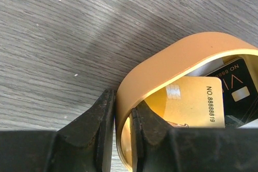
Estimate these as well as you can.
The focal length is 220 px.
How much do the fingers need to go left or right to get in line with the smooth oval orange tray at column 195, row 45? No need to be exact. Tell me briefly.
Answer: Roughly 39mm to the right.
